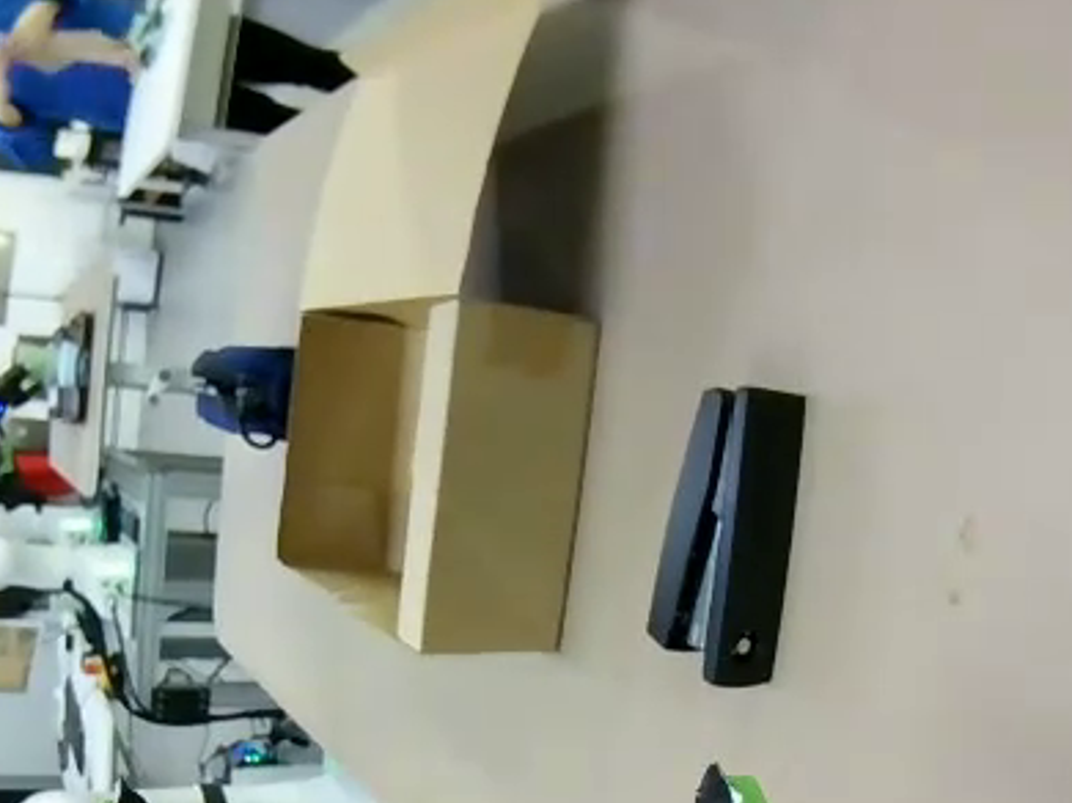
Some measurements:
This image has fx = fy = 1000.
Prompt: Sorting detections by x ascending, would the black stapler come before or after an object sitting exactly at the image centre?
[A] after
[B] before
Response: A

Prompt: For the shortest reach from an image edge to the black stapler, should the arm enter from the left or right edge?
[A] right
[B] left
Response: A

